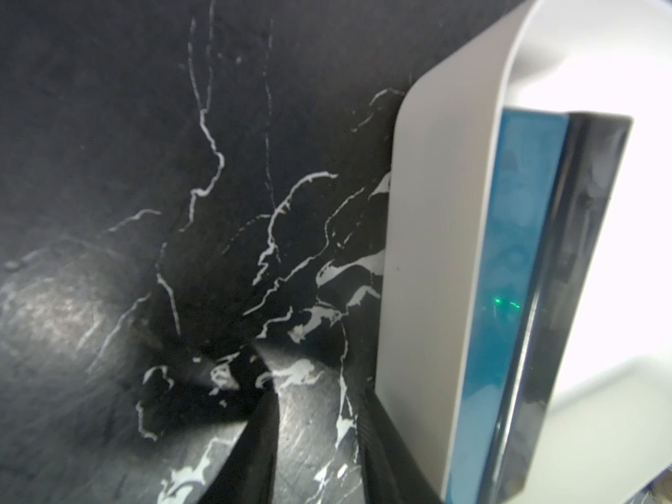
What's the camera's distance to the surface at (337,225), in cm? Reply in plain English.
I'd say 9.2 cm.
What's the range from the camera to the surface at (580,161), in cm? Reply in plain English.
The surface at (580,161) sits about 8.0 cm away.
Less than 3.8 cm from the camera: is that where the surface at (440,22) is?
No
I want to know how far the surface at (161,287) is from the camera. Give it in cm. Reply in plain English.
Depth: 7.3 cm.
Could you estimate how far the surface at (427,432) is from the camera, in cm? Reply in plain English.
Its depth is about 8.1 cm.
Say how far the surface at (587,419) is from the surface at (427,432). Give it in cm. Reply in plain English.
Looks like 16.8 cm.
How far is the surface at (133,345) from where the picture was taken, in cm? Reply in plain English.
Somewhere near 7.3 cm.
